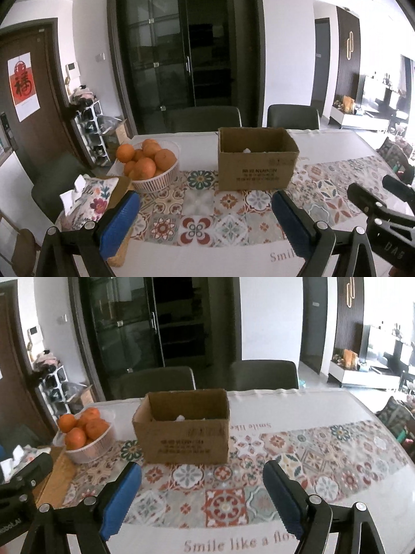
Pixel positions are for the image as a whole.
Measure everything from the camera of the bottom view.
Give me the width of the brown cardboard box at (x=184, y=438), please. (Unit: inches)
roughly 8.9 in

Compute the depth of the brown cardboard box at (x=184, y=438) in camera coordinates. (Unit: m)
Approximately 0.422 m.

